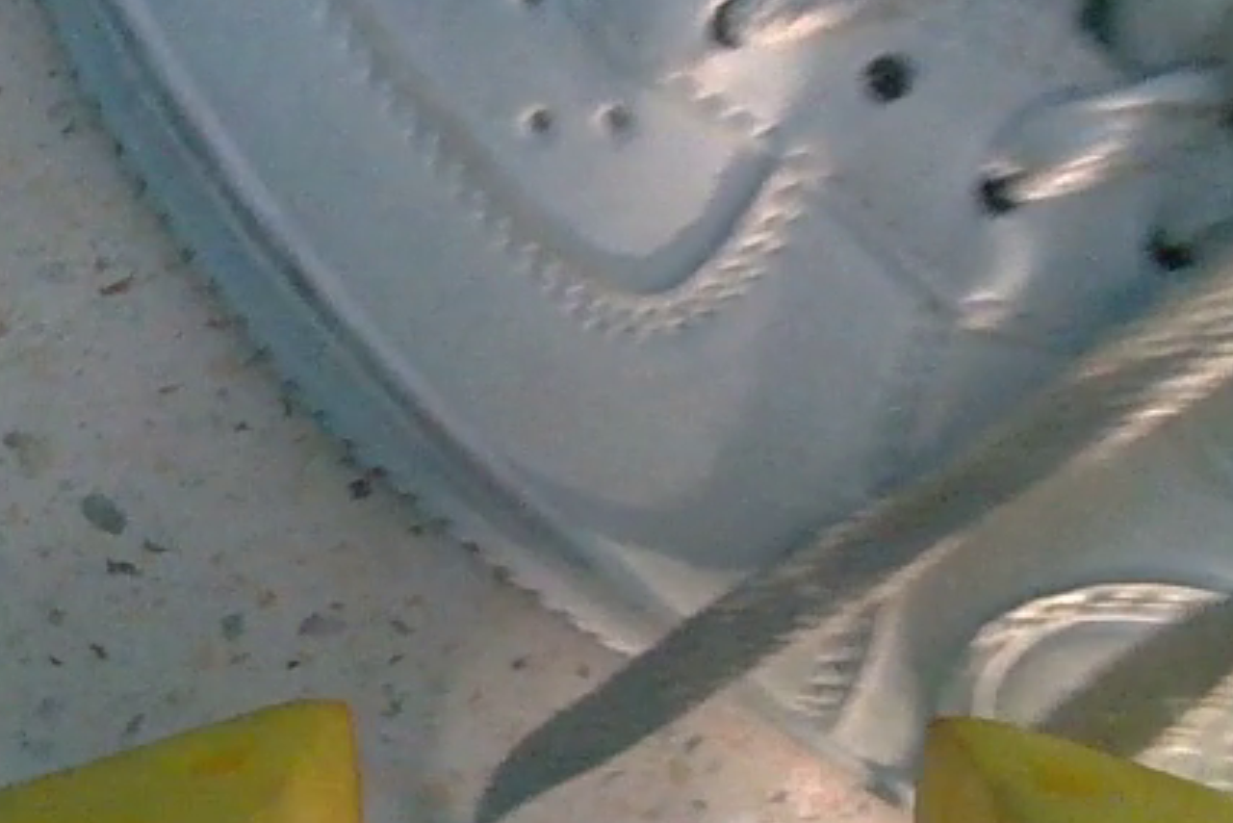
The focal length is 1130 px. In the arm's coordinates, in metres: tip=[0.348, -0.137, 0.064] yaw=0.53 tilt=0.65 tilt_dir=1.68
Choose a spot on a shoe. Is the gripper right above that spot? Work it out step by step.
Shoe: pixel (723, 111)
Going straight down, the gripper lands at: (555, 706)
Error right in the picture ~ 0.006 m
Error up in the picture ~ 0.056 m
Picture right, in the arm's axes = (cos(yaw), sin(yaw)) = (cos(0.53), sin(0.53)) = (0.863, 0.506)
Picture up, in the arm's axes = (-sin(yaw), cos(yaw)) = (-0.506, 0.863)
Move = error right * picture right + error up * picture up = 0.006 * (0.863, 0.506) + 0.056 * (-0.506, 0.863) = (-0.023, 0.051) m
Goal = tip + move = (0.348, -0.137) + (-0.023, 0.051) = (0.325, -0.086) m
Distance to move = sqrt((-0.023)**2 + 0.051**2) = 0.056 m
Lined up (within 0.02 m)? 0.056 >= 0.02, so no
